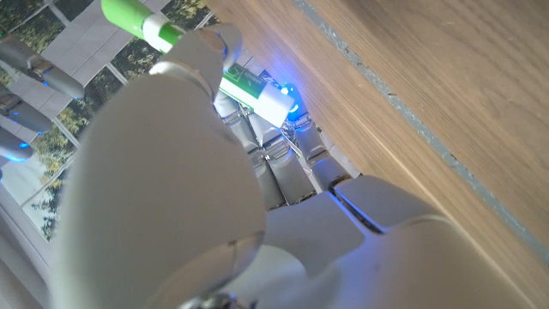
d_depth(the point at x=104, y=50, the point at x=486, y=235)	24 cm
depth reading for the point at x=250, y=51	54 cm
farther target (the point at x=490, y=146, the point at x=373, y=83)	the point at x=373, y=83
